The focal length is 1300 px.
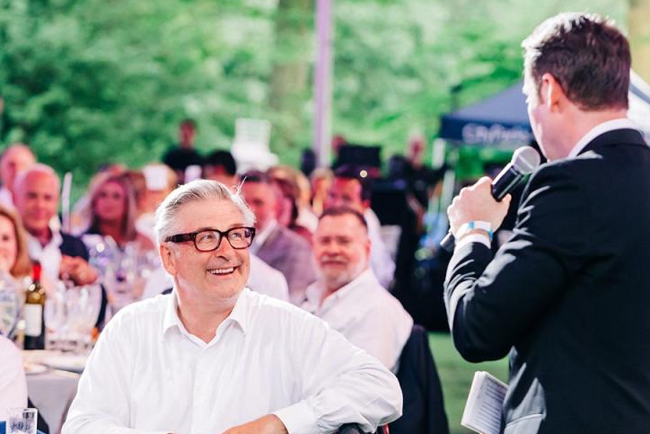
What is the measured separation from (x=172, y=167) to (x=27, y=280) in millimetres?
5941

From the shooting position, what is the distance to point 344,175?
865cm

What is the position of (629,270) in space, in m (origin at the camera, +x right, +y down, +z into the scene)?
(0.61, 0.11, 2.60)

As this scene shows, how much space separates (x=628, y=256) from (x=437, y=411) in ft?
7.45

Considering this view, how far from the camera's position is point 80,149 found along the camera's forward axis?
23235mm

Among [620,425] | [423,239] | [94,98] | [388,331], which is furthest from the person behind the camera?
[94,98]

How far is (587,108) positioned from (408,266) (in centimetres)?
961

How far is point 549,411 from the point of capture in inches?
103

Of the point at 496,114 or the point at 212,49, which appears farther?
the point at 212,49

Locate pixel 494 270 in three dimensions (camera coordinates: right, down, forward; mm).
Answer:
(341, 107, 2621)

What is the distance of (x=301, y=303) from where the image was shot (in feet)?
22.2

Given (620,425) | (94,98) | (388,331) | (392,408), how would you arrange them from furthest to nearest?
(94,98) > (388,331) > (392,408) > (620,425)

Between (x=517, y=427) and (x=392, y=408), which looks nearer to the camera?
(x=517, y=427)

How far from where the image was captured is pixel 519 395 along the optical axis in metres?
2.71

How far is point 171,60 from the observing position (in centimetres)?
2343

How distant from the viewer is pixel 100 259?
663 cm

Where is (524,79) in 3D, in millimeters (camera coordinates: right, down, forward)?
(432, -297, 2802)

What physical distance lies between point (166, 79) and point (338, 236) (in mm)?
18039

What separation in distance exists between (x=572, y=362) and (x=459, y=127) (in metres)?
10.6

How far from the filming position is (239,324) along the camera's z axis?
134 inches

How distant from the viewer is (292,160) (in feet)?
78.8

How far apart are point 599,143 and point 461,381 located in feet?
23.7

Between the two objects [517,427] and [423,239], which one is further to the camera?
[423,239]
